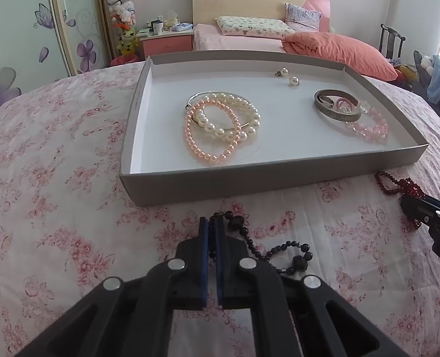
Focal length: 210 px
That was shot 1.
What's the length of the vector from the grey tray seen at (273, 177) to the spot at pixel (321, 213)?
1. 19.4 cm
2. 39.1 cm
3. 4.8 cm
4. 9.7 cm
3.

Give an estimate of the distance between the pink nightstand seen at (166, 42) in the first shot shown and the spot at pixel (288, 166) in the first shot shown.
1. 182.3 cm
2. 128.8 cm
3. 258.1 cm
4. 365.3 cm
1.

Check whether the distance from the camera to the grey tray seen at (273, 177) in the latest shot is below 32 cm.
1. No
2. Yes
2.

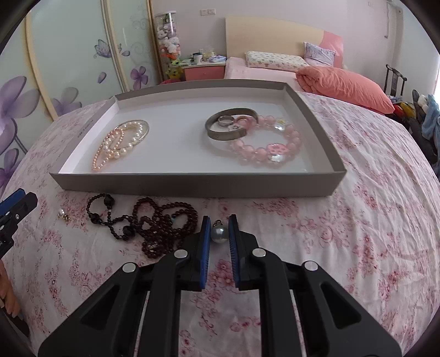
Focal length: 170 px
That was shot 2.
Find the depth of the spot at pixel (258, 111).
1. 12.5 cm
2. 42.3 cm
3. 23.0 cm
3.

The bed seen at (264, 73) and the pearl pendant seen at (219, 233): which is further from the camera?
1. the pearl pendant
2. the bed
2.

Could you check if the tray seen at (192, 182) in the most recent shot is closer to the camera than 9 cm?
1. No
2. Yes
1.

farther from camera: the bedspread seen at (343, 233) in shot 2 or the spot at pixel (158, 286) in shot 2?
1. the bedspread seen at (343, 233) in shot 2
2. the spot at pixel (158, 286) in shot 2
1.

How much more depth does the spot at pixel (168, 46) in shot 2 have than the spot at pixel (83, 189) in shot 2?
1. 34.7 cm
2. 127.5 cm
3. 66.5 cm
2.

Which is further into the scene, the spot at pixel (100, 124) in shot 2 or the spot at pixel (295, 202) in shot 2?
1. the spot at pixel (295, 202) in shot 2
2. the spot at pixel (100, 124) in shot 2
2.

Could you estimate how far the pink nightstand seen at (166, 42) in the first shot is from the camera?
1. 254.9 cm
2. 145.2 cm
2.

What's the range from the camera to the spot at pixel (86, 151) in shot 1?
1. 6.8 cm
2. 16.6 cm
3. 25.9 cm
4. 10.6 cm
2.

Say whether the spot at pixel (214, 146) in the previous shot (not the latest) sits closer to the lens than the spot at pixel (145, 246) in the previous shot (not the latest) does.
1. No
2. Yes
1.

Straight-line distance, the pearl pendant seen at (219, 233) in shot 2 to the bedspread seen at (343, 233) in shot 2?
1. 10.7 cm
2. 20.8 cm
1.

